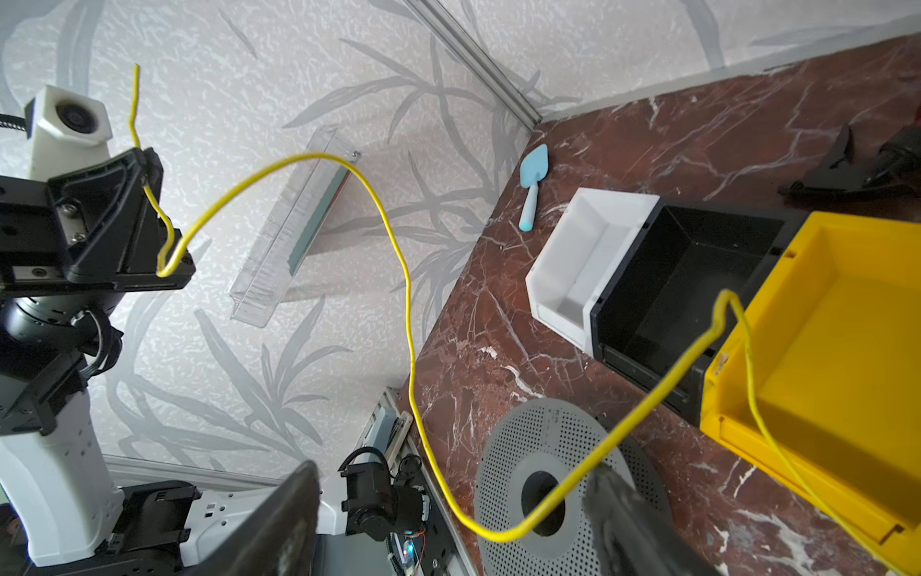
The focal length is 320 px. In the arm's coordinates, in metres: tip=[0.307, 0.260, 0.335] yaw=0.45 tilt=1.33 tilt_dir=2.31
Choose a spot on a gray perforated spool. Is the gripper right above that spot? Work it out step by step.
Gray perforated spool: at (545, 435)
Where the gripper would land: (764, 549)
Gap right in the image ~ -0.134 m
Gap up in the image ~ 0.104 m
Image right, in the arm's axes = (cos(yaw), sin(yaw)) = (cos(0.45), sin(0.45)) = (0.900, 0.435)
Image up, in the arm's axes = (-sin(yaw), cos(yaw)) = (-0.435, 0.900)
Move = gap right * image right + gap up * image up = -0.134 * (0.900, 0.435) + 0.104 * (-0.435, 0.900) = (-0.166, 0.035) m
Goal = tip + move = (0.307, 0.260) + (-0.166, 0.035) = (0.141, 0.295) m
Distance to move = sqrt((-0.166)**2 + 0.035**2) = 0.170 m
Lined up (within 0.02 m)? 0.170 >= 0.02, so no
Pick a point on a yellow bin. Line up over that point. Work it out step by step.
Yellow bin: at (832, 315)
Where the gripper would land: (764, 549)
Gap right in the image ~ 0.125 m
Gap up in the image ~ 0.137 m
Image right, in the arm's axes = (cos(yaw), sin(yaw)) = (cos(0.45), sin(0.45)) = (0.900, 0.435)
Image up, in the arm's axes = (-sin(yaw), cos(yaw)) = (-0.435, 0.900)
Move = gap right * image right + gap up * image up = 0.125 * (0.900, 0.435) + 0.137 * (-0.435, 0.900) = (0.053, 0.178) m
Goal = tip + move = (0.307, 0.260) + (0.053, 0.178) = (0.360, 0.438) m
Distance to move = sqrt(0.053**2 + 0.178**2) = 0.186 m
Lined up to begin with (within 0.02 m)? 0.186 >= 0.02, so no
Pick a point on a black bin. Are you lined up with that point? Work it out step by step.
Black bin: at (705, 246)
Where the gripper would land: (764, 549)
Gap right in the image ~ 0.085 m (measured in the arm's xy plane; from this camera angle, the point appears left of the landing spot)
Gap up in the image ~ 0.251 m
Image right, in the arm's axes = (cos(yaw), sin(yaw)) = (cos(0.45), sin(0.45)) = (0.900, 0.435)
Image up, in the arm's axes = (-sin(yaw), cos(yaw)) = (-0.435, 0.900)
Move = gap right * image right + gap up * image up = 0.085 * (0.900, 0.435) + 0.251 * (-0.435, 0.900) = (-0.033, 0.263) m
Goal = tip + move = (0.307, 0.260) + (-0.033, 0.263) = (0.274, 0.523) m
Distance to move = sqrt((-0.033)**2 + 0.263**2) = 0.265 m
Lined up (within 0.02 m)? 0.265 >= 0.02, so no
